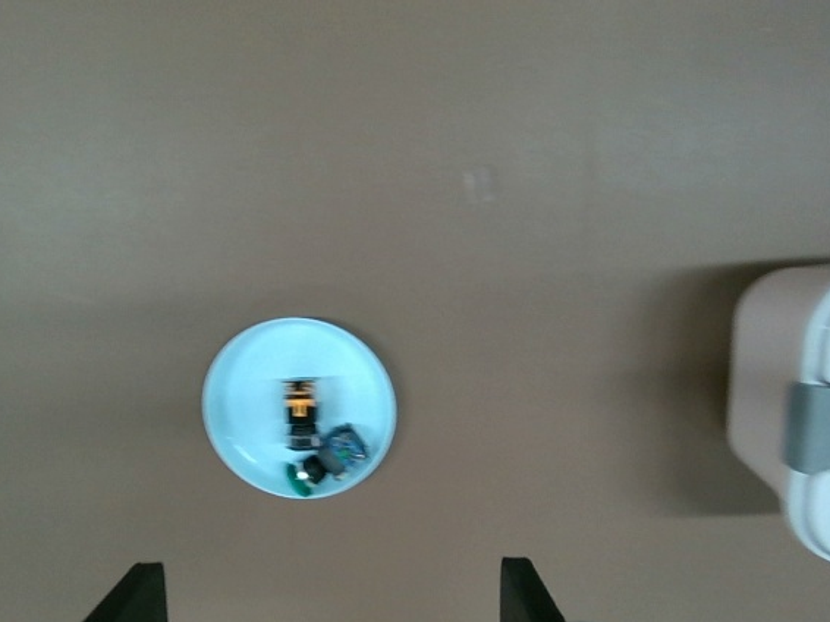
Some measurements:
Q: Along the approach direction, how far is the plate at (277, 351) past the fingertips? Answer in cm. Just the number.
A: 38.9
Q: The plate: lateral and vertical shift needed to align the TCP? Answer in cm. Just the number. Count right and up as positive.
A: -8.2, 3.5
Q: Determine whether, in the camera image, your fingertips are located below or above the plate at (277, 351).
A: below
